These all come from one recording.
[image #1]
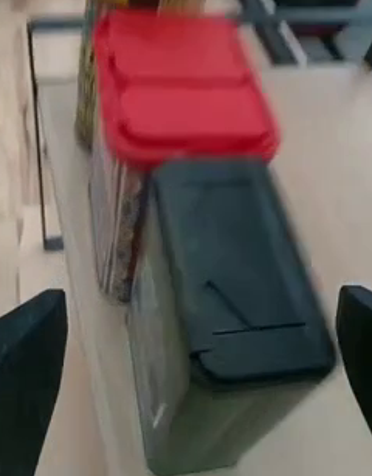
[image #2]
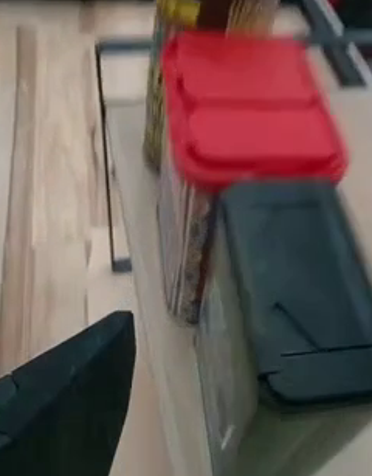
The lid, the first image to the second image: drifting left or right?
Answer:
Right
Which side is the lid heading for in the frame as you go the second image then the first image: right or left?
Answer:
Left
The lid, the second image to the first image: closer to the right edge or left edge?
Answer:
Left edge
